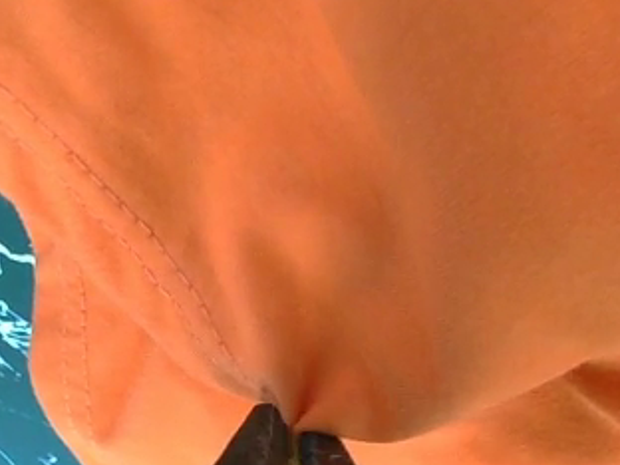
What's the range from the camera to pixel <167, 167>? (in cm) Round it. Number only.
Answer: 13
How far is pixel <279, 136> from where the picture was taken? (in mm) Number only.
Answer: 120
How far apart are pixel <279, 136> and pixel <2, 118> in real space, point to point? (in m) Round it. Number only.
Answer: 0.05
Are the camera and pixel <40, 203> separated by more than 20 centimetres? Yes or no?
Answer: no
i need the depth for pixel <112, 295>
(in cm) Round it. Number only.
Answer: 15
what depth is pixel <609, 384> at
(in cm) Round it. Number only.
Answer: 12
